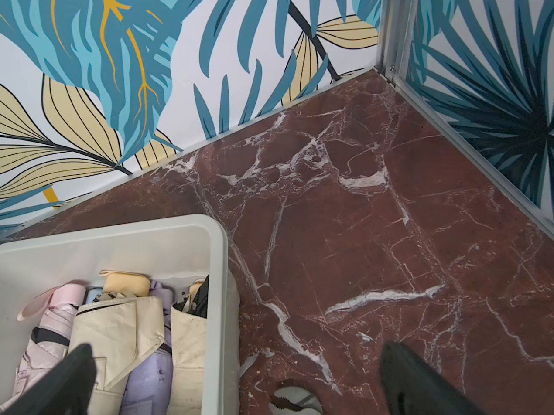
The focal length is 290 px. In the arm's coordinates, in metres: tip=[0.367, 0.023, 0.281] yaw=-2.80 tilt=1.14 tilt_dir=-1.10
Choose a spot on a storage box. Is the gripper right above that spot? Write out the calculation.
Storage box: pixel (174, 249)
Spot straight below the gripper: (311, 411)
Offset right in the picture ≈ -0.118 m
Offset up in the picture ≈ 0.130 m
Picture right, in the arm's axes = (cos(yaw), sin(yaw)) = (cos(-2.80), sin(-2.80)) = (-0.942, -0.335)
Picture up, in the arm's axes = (-sin(yaw), cos(yaw)) = (0.335, -0.942)
Move = offset right × picture right + offset up × picture up = -0.118 × (-0.942, -0.335) + 0.130 × (0.335, -0.942) = (0.155, -0.083) m
Target = tip + move = (0.367, 0.023) + (0.155, -0.083) = (0.522, -0.060) m
Distance to move = √(0.155² + (-0.083)²) = 0.176 m
Lined up (within 0.02 m)? 0.176 ≥ 0.02, so no
